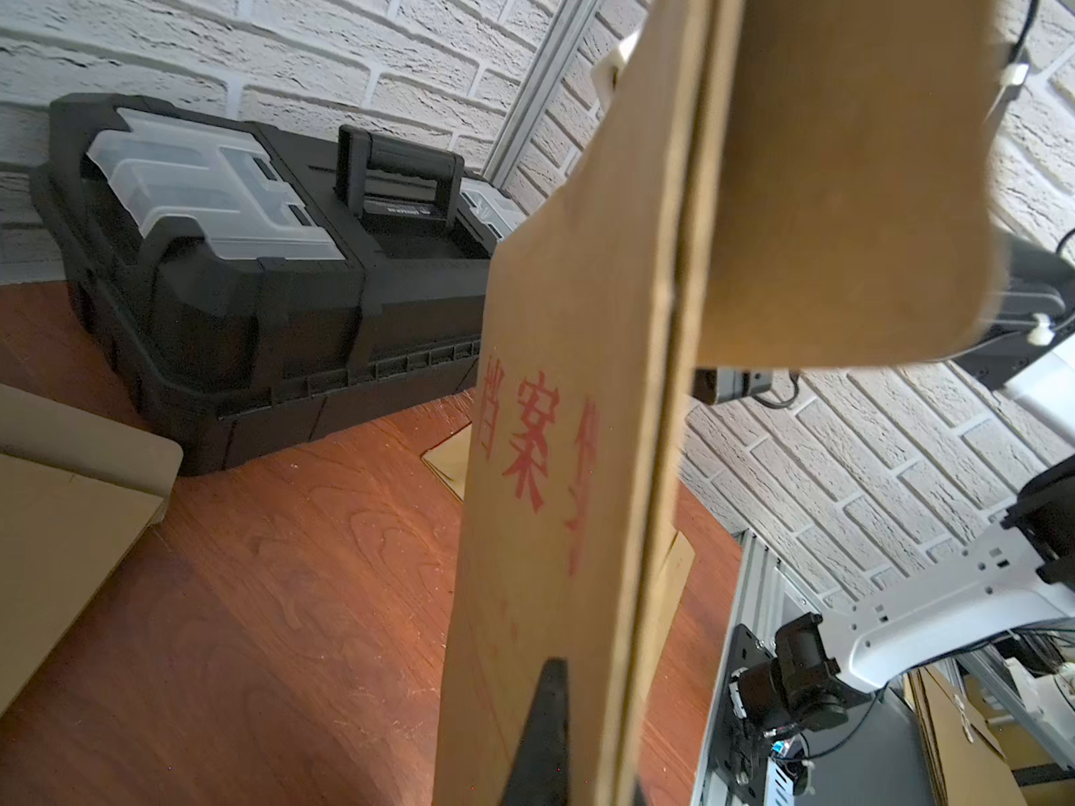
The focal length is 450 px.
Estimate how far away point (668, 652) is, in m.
0.531
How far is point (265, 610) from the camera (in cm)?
32.8
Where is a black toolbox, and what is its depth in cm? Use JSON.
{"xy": [277, 264], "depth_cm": 28.4}
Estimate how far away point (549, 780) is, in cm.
6.3
